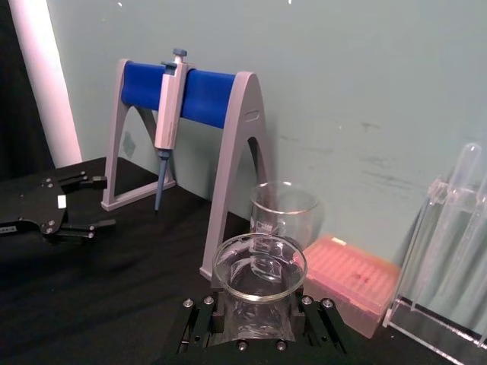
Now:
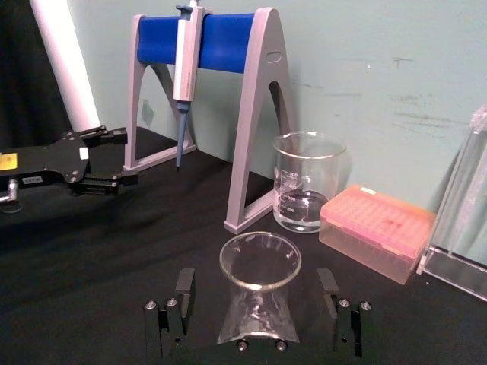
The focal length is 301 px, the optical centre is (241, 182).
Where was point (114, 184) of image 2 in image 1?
[91, 235]
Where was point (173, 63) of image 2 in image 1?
[156, 110]
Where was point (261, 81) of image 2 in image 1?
[240, 137]
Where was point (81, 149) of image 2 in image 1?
[59, 197]
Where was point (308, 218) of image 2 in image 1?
hidden
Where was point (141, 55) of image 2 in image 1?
[126, 97]
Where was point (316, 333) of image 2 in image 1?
out of view
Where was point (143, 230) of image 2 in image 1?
[118, 274]
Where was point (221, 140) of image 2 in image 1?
[200, 178]
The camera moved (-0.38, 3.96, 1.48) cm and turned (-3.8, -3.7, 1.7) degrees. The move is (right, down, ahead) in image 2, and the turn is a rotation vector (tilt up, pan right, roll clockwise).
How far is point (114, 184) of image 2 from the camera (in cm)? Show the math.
Same point in image 1: (91, 235)
Lens distortion: small
With the camera's turn undone = (91, 235) rotated by (3.8, 3.7, -1.7) degrees = (117, 217)
Shift in y = 217 − 184 = 33 px
Pixels from centre = 217 − 182 = 35 px
Depth = (focal length × move down − pixels from centre × move ahead) / shift = (301 × 3.96 − 35 × 1.48) / 33 = (1191.96 − 51.8) / 33 = 1140.16 / 33 = 34.6 cm
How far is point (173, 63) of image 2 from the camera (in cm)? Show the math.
Same point in image 1: (156, 110)
Lens distortion: small
With the camera's turn undone = (156, 110) rotated by (3.8, 3.7, -1.7) degrees = (173, 92)
Shift in y = 92 − 63 = 29 px
Pixels from centre = 92 − 182 = -90 px
Depth = (focal length × move down − pixels from centre × move ahead) / shift = (301 × 3.96 − (-90) × 1.48) / 29 = (1191.96 − (-133.2)) / 29 = 1325.16 / 29 = 45.7 cm
